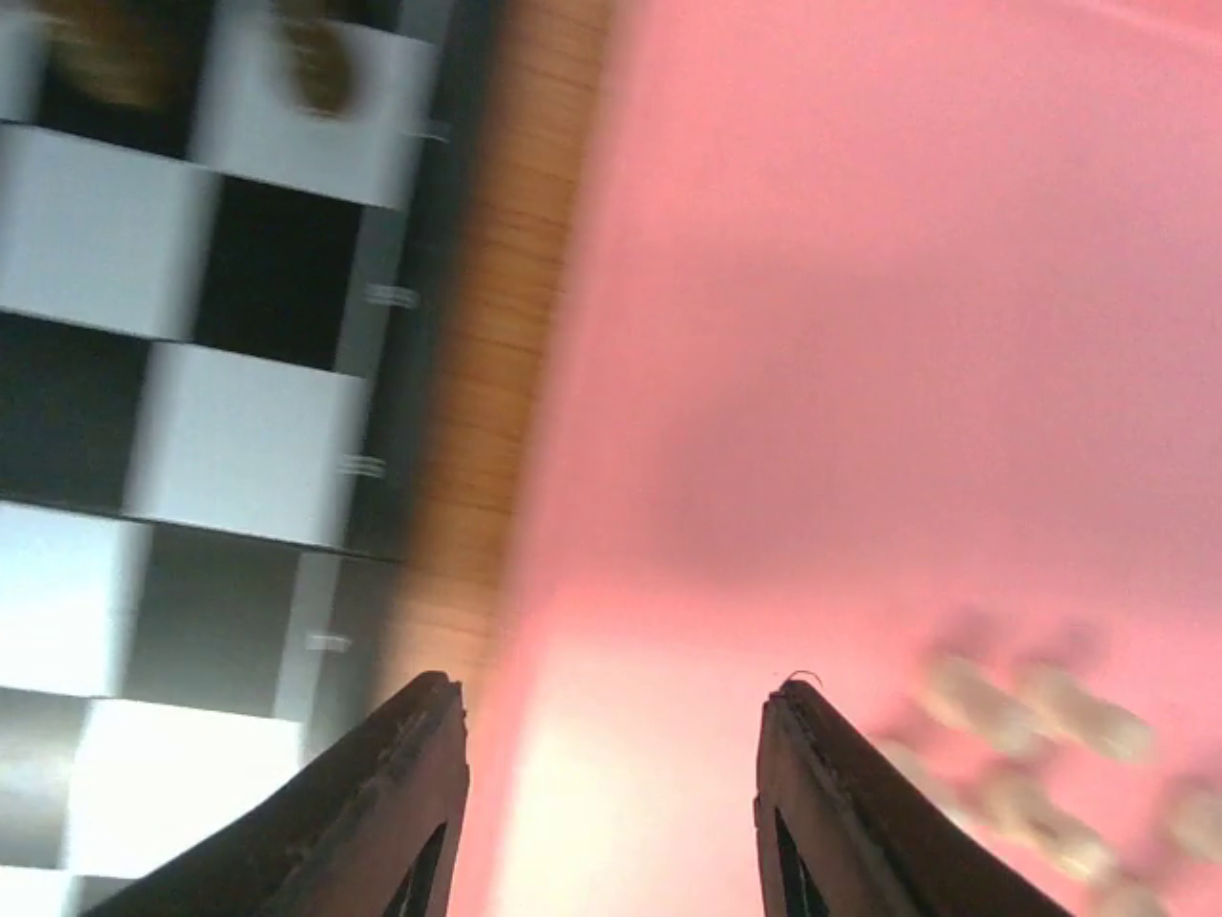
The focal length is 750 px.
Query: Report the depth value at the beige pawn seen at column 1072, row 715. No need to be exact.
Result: Around 16 cm
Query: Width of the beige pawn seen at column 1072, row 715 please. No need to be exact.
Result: Around 1 cm
